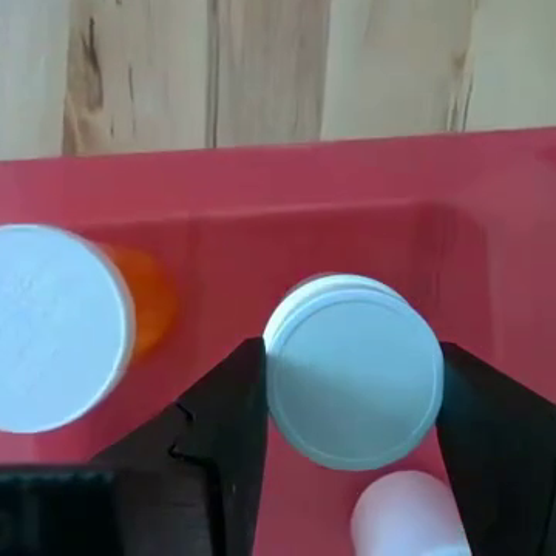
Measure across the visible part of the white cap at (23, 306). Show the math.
True span ~ 4.4 cm
Edges: (23, 224), (23, 431)
Apparent span = 431 - 224 = 207 px
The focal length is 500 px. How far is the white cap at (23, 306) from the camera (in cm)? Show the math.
Distance from the camera = focal length * true span / apparent span = 500 * 4.4 / 207 = 10.6 cm
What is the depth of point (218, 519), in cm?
6.8
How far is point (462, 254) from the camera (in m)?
0.179
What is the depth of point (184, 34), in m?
0.170
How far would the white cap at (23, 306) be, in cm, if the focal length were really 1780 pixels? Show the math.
Distance from the camera = focal length * true span / apparent span = 1780 * 4.4 / 207 = 37.8 cm
